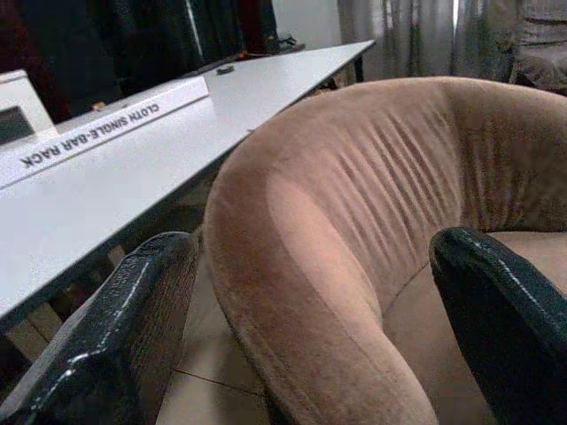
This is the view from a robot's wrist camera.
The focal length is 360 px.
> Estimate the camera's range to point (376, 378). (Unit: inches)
From the viewpoint of this photo, point (376, 378) is 13.4 inches away.
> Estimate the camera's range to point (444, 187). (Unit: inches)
From the viewpoint of this photo, point (444, 187) is 29.1 inches away.
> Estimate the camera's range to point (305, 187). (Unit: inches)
From the viewpoint of this photo, point (305, 187) is 21.8 inches away.
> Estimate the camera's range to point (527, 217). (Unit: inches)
From the viewpoint of this photo, point (527, 217) is 30.2 inches away.
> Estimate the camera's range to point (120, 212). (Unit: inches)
From the viewpoint of this photo, point (120, 212) is 18.8 inches away.
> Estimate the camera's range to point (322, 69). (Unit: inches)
From the viewpoint of this photo, point (322, 69) is 39.9 inches away.
